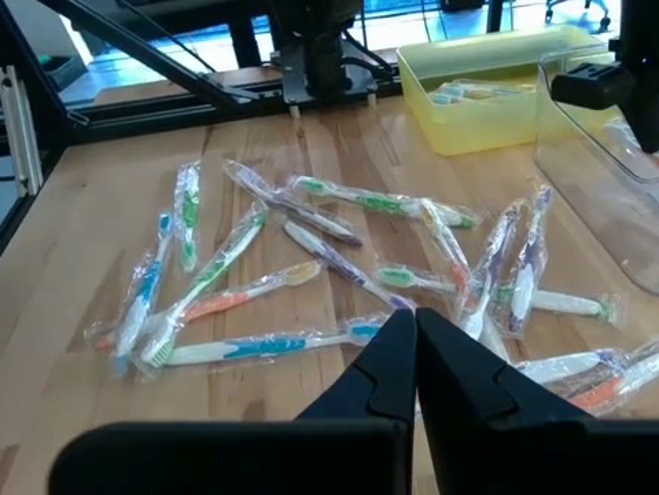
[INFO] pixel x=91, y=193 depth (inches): 21
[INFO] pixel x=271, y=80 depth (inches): 26
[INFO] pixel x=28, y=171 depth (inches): 22
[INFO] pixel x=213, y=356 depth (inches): 13
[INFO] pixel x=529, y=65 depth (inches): 24
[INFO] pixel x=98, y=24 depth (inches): 21
